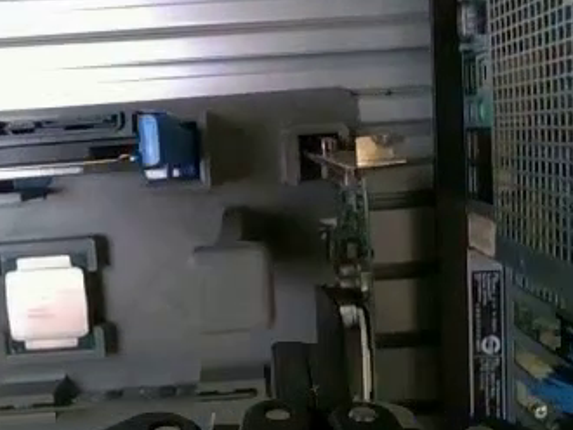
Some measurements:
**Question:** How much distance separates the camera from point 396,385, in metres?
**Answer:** The depth is 0.388 metres.

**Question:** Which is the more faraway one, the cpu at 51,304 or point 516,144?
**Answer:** The cpu at 51,304 is more distant.

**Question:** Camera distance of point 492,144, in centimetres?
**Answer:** Roughly 31.7 centimetres from the viewpoint.

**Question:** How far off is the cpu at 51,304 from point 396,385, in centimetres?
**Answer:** roughly 19.2 centimetres

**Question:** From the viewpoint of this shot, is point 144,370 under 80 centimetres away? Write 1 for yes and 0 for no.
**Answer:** 1

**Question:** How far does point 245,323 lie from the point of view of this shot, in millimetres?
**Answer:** Its depth is about 232 millimetres.

